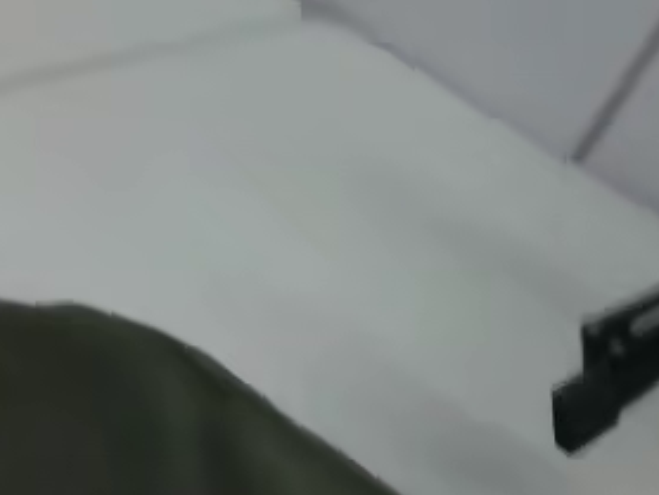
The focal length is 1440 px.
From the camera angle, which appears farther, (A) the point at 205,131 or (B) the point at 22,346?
(A) the point at 205,131

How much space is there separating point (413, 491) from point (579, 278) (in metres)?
0.280

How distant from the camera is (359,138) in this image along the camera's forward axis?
31.02 inches

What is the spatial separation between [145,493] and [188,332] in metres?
0.107

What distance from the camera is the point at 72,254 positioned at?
53.1 cm

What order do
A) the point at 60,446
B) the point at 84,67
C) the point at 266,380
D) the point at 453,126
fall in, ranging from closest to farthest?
the point at 60,446 → the point at 266,380 → the point at 84,67 → the point at 453,126

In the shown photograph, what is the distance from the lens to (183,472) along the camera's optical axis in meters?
0.444

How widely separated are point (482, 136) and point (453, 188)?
4.20 inches

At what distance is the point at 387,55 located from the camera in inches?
36.87

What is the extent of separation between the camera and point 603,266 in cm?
79.2

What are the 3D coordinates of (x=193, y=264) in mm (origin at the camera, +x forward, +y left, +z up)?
(571, 54, -7)

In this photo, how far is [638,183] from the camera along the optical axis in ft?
2.962

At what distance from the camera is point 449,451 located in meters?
0.544

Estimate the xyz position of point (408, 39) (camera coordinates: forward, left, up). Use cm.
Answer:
(93.1, -5.0, 13.3)

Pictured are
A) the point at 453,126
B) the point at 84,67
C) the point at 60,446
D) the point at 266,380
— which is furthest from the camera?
the point at 453,126

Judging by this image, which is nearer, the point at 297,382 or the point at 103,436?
the point at 103,436

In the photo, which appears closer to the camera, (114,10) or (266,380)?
(266,380)

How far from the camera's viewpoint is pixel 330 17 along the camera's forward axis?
0.945 meters

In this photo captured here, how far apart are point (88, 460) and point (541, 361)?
280 millimetres

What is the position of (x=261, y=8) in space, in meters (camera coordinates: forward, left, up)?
(0.895, 0.042, 0.149)

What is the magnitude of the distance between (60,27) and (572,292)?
28.8cm

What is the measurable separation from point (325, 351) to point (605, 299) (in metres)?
0.231

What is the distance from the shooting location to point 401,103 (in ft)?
2.862
